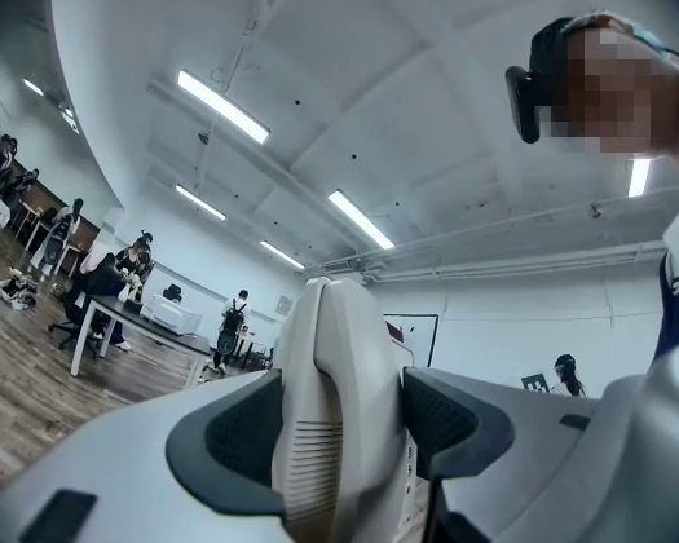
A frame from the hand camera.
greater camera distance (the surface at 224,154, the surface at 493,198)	the surface at 224,154
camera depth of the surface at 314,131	2.54 m
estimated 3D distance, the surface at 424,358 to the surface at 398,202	2.71 m
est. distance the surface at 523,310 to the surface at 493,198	1.83 m
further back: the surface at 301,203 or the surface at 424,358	the surface at 301,203
